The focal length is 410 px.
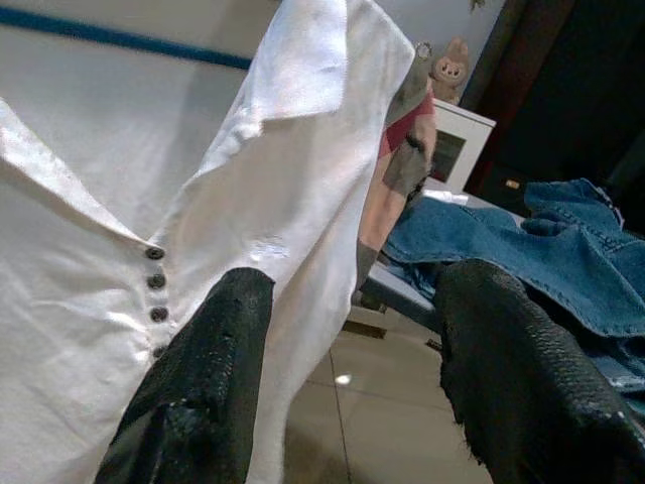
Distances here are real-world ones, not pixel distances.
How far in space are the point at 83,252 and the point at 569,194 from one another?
507 millimetres

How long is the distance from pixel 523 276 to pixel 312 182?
178mm

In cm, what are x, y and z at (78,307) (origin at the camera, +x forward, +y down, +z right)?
(22.9, 3.9, -13.7)

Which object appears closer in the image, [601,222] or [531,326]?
[531,326]

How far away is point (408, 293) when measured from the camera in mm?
335

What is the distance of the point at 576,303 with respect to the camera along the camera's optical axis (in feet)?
1.041

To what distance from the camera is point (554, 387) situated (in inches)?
2.38

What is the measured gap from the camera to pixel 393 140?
12.52 inches

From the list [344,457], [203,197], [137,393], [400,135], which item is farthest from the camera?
[344,457]

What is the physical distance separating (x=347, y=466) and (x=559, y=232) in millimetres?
918

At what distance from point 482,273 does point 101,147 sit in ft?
0.631

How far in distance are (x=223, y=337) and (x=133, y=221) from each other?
0.186 m

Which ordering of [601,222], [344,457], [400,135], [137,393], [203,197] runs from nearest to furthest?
[137,393]
[203,197]
[400,135]
[601,222]
[344,457]

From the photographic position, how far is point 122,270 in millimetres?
225

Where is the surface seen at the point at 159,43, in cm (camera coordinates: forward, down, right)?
(19.6, -9.3, -7.8)

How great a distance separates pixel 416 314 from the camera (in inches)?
12.87

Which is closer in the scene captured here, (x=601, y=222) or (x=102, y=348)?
(x=102, y=348)

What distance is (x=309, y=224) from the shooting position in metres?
0.263

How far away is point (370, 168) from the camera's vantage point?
290 millimetres

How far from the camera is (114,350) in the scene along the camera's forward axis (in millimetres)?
244

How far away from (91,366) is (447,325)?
0.769 ft

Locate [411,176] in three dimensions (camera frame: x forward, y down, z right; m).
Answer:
(0.335, -0.050, 0.074)

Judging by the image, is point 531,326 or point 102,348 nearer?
point 531,326
